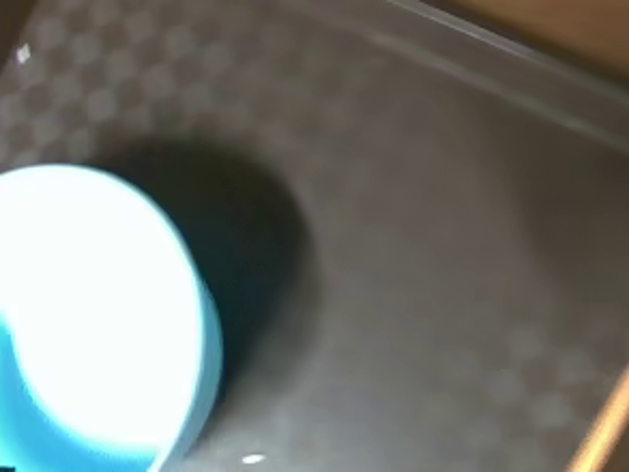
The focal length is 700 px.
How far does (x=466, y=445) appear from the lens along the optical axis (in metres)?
0.233

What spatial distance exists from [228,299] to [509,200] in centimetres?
10.7

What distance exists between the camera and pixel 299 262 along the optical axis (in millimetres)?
254

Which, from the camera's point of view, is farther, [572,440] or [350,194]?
[350,194]

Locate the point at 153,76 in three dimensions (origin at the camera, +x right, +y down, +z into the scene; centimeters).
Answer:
(-6.1, -6.1, 27.5)

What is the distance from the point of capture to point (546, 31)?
244mm

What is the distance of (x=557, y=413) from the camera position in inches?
8.96

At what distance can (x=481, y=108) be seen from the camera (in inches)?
9.62

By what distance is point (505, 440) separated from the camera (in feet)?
0.756

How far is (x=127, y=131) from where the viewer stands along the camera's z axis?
275 millimetres

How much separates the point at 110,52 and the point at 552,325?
0.196 m

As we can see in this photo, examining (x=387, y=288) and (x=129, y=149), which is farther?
(x=129, y=149)

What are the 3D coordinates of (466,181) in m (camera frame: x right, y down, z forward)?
(0.054, -0.019, 0.243)

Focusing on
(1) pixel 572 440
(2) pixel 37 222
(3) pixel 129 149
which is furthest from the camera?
(3) pixel 129 149

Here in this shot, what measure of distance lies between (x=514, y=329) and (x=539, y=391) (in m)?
0.023

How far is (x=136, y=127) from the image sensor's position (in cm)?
27.5

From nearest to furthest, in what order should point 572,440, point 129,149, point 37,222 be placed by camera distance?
1. point 572,440
2. point 37,222
3. point 129,149

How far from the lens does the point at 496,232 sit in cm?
23.9

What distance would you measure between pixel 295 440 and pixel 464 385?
64 mm

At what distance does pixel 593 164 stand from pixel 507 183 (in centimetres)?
2.9

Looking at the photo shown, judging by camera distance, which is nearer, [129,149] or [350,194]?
[350,194]

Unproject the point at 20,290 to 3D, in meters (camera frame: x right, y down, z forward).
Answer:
(-0.108, 0.021, 0.263)
